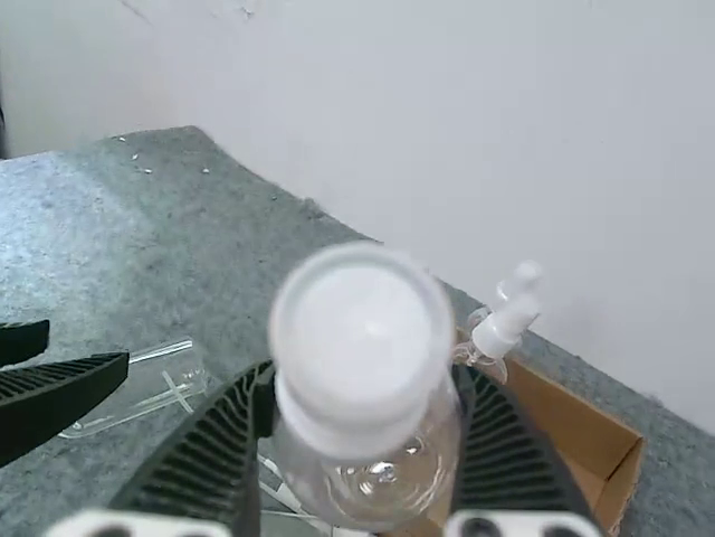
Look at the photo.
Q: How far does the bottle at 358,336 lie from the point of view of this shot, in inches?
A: 3.9 in
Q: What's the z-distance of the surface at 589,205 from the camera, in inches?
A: 16.6 in
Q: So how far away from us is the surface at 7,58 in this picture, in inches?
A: 39.7 in
